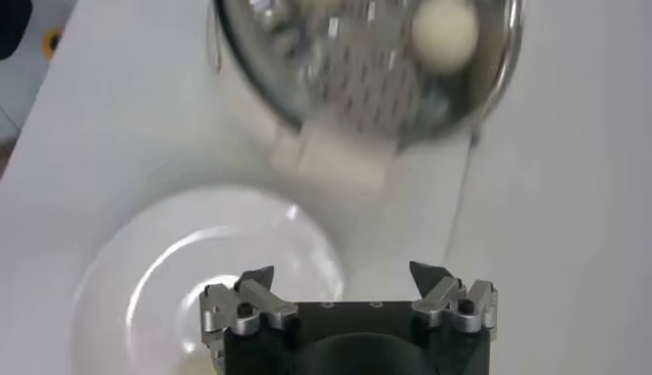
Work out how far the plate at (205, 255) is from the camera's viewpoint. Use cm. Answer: 40.2 centimeters
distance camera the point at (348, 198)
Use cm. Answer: 49.2 centimeters
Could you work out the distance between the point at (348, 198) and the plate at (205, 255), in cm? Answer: 21.0 centimeters
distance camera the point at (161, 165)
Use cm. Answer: 38.7 centimeters
